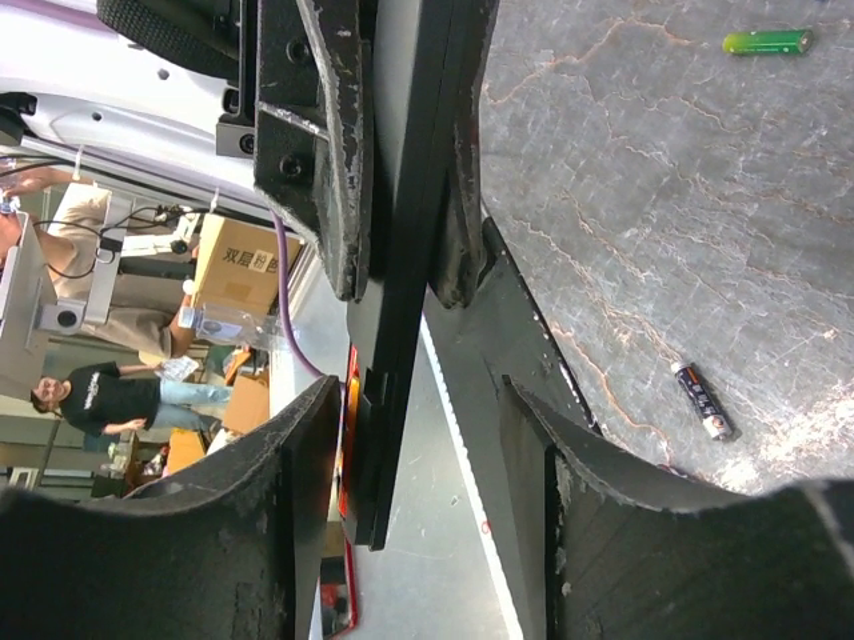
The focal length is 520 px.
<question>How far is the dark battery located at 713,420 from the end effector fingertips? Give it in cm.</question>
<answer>Estimated at 17.3 cm.</answer>
